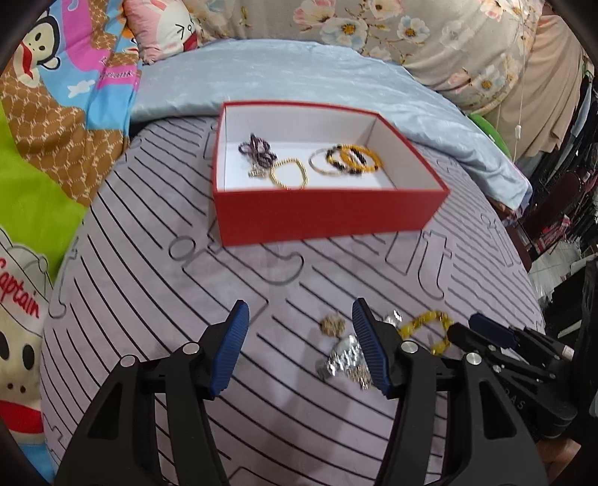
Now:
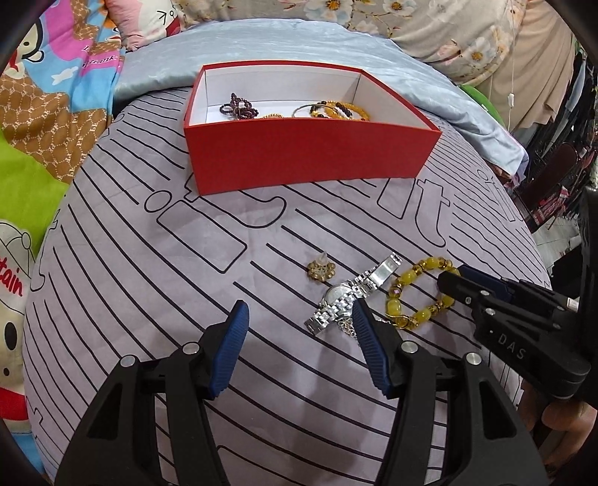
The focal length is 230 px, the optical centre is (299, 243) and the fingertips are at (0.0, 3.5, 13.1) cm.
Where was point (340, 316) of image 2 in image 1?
[347, 366]
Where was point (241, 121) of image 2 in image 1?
[268, 189]
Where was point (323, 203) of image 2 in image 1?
[336, 260]
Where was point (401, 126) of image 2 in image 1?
[414, 189]
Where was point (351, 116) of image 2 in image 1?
[364, 163]
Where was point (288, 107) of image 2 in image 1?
[305, 150]
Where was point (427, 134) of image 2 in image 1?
[437, 194]
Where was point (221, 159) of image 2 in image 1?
[247, 219]
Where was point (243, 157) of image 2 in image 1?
[267, 219]
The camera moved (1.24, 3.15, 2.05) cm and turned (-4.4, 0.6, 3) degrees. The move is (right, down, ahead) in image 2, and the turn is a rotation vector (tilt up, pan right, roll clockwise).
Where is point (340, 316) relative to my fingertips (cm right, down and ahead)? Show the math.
Match in image 1: (347, 366)
Lens distortion: too large to triangulate
Estimated depth ≈ 14.0 cm
Right of the camera ≈ 2.6 cm
Down from the camera ≈ 4.7 cm
Offset = (right, down, depth) - fingertips = (2.6, 4.7, 14.0) - (0.0, 3.5, 13.1) = (2.6, 1.2, 0.9) cm
Between the fingers? maybe
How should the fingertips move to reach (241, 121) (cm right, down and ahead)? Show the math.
Match in image 1: (268, 189)
Lens distortion: too large to triangulate
Estimated depth ≈ 12.9 cm
Right of the camera ≈ -3.7 cm
Down from the camera ≈ -7.8 cm
Offset = (right, down, depth) - fingertips = (-3.7, -7.8, 12.9) - (0.0, 3.5, 13.1) = (-3.7, -11.3, -0.2) cm
Between the fingers? no
